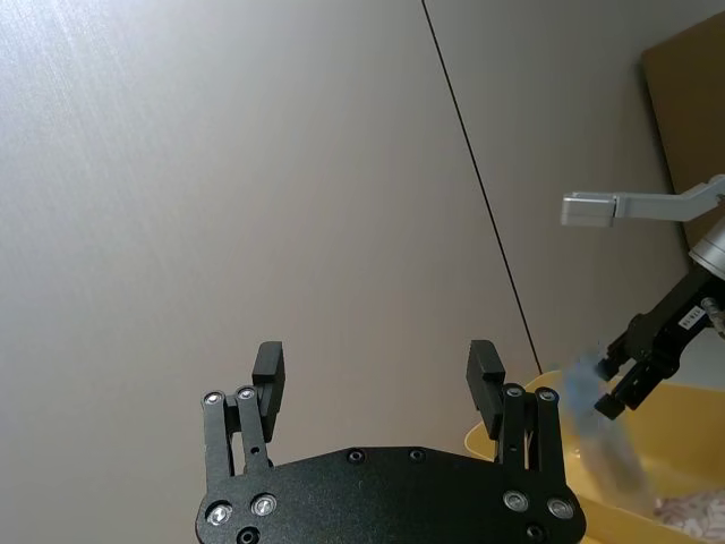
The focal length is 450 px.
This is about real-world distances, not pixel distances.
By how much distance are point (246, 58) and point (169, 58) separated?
0.07m

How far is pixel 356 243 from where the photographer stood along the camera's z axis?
1.594 feet

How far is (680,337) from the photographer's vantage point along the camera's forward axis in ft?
1.22

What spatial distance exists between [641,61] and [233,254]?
0.79 m

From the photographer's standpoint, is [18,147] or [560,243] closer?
[18,147]

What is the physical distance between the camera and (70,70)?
35.9 centimetres

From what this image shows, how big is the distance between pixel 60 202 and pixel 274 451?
0.940ft

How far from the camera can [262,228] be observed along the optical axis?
43.3 centimetres

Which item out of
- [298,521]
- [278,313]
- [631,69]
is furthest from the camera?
[631,69]

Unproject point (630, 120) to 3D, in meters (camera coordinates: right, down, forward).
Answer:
(0.462, -0.263, 0.758)

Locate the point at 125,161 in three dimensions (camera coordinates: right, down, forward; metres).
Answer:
(-0.201, -0.095, 0.376)

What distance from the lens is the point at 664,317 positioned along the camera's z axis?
37.8 cm

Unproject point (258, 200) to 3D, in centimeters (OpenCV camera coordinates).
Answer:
(-10.0, -7.2, 43.3)

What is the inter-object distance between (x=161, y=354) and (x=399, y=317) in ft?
0.82

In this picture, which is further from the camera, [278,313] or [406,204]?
[406,204]

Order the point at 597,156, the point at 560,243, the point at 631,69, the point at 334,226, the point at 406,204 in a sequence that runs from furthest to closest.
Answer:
the point at 631,69 → the point at 597,156 → the point at 560,243 → the point at 406,204 → the point at 334,226

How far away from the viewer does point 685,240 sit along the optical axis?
32.29 inches

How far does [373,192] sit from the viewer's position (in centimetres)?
49.9

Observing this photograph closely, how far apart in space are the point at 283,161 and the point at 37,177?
0.21 metres

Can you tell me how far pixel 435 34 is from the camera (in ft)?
1.82

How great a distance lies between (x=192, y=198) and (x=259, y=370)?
0.28m

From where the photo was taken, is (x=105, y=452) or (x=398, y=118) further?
(x=398, y=118)

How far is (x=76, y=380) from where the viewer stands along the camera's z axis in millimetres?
350
